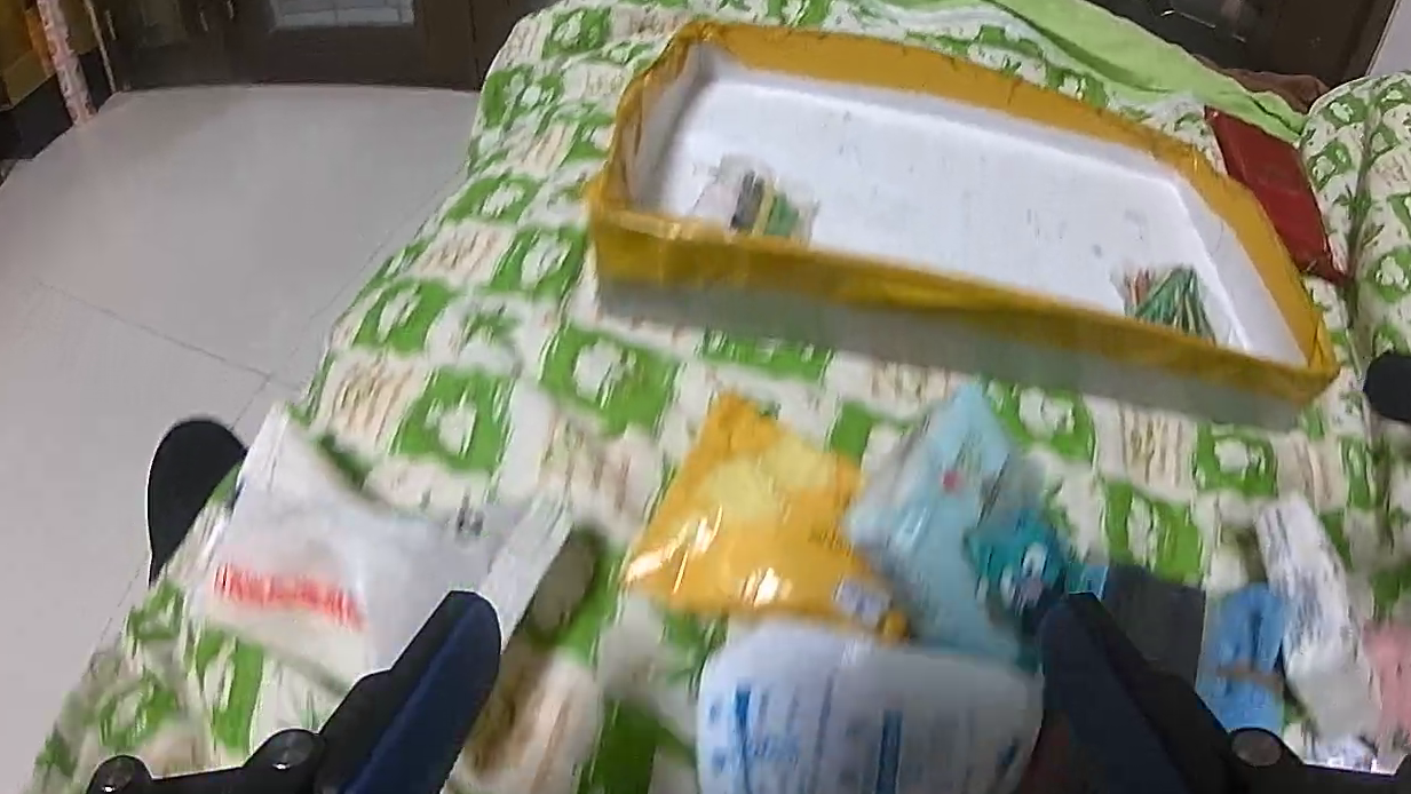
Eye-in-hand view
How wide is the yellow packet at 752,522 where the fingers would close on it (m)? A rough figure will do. 0.07 meters
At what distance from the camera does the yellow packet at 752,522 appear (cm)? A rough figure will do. 17 centimeters
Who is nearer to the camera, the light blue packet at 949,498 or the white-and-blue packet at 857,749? The white-and-blue packet
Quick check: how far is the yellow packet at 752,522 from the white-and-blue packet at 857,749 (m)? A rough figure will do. 0.06 meters
